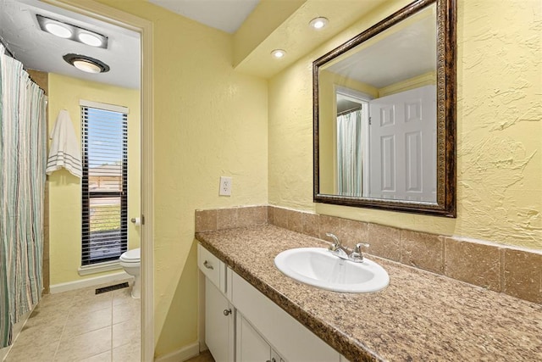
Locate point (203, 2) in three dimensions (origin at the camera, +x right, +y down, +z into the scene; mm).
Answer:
(-393, -1038, 1362)

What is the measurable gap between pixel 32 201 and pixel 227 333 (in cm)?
189

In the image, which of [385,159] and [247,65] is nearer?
[385,159]

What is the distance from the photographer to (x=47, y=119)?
225cm

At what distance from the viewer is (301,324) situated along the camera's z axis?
26.4 inches

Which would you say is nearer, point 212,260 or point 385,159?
point 385,159

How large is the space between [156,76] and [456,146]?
1.55m

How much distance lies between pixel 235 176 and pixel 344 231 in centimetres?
84

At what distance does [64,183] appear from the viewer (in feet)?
7.72

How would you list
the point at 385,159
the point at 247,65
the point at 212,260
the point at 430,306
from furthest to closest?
the point at 247,65 → the point at 212,260 → the point at 385,159 → the point at 430,306

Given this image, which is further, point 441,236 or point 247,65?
point 247,65

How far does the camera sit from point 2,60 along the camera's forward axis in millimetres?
1403

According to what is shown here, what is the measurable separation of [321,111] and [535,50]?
0.85 metres

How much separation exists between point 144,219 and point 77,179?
5.39 ft

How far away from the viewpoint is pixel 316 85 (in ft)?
4.60

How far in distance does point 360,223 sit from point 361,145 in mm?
391

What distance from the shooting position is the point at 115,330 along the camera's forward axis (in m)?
1.81

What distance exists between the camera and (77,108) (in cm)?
242

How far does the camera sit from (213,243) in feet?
4.22

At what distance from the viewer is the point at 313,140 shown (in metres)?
1.43

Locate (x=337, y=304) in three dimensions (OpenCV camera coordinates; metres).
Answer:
(0.19, 0.36, 0.68)

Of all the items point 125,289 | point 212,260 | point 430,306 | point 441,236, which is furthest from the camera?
point 125,289

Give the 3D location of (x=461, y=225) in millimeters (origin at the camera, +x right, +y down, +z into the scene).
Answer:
(674, 156, 828)
